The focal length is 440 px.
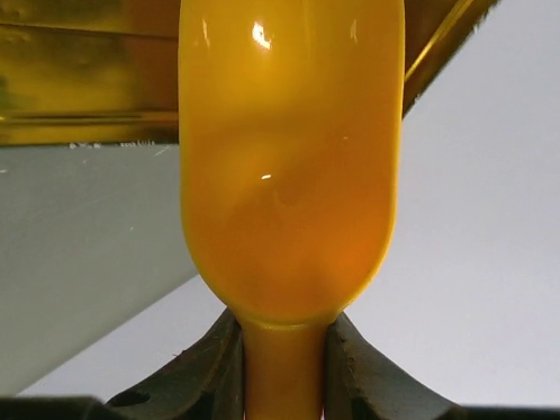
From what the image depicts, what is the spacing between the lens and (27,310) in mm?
437

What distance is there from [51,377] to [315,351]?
26.36 inches

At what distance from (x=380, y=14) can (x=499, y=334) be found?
1.756ft

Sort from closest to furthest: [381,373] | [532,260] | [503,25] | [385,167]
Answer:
[381,373] < [385,167] < [503,25] < [532,260]

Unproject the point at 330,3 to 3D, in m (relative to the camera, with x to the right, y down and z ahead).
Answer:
(0.010, -0.042, 0.091)

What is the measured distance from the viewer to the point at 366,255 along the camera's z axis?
0.339 ft

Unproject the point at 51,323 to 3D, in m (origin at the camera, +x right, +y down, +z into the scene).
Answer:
(-0.263, 0.131, 0.510)

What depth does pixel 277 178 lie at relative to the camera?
98mm

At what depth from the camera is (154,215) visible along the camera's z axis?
47.9 centimetres

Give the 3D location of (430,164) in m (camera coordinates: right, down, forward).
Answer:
(0.166, -0.049, 0.481)

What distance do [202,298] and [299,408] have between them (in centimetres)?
71.2

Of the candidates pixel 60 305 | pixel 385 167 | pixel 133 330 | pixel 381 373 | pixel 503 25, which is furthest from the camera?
pixel 133 330

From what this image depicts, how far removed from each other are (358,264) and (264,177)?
0.030 m

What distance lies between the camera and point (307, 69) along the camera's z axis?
92 millimetres

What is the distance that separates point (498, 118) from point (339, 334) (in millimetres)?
382

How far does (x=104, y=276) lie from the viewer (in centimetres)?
51.3

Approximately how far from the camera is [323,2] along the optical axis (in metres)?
0.090

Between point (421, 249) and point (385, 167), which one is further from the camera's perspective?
point (421, 249)

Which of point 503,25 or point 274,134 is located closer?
point 274,134

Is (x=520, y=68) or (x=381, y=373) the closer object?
(x=381, y=373)

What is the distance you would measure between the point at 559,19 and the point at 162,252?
0.498 metres

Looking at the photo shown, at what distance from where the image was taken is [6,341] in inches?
18.14

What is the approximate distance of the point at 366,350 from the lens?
0.089 m
